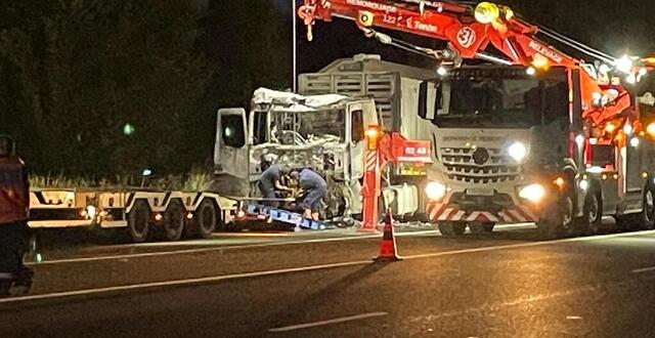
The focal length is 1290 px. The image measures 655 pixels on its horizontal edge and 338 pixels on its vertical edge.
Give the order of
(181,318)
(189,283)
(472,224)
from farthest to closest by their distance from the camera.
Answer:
(472,224)
(189,283)
(181,318)

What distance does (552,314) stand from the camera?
13.1m

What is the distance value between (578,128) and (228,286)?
1128 centimetres

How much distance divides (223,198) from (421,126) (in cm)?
544

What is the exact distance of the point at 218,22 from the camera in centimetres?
3847

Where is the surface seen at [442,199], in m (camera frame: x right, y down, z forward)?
(2.17, 0.57, 24.28)

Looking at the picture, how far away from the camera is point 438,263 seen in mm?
18297

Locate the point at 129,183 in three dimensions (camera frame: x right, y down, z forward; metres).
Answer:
(-4.09, 0.31, 26.62)

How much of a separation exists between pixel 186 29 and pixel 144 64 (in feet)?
6.42

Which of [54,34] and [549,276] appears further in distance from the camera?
[54,34]

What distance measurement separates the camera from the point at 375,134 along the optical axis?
25719mm

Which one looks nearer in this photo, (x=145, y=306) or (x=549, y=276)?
(x=145, y=306)

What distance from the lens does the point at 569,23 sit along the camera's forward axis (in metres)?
51.6

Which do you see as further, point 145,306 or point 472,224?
point 472,224

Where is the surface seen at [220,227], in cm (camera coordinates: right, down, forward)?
(-217, 119, 2616)

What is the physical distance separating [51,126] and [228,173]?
3.86 metres

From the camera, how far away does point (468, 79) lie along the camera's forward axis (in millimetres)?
24266

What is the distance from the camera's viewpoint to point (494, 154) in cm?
2391

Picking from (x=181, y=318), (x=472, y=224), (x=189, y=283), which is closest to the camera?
(x=181, y=318)

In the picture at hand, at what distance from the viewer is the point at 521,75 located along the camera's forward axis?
24203 mm

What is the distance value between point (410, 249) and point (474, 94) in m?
4.54

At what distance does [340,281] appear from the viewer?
52.6ft

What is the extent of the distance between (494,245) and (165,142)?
33.9ft
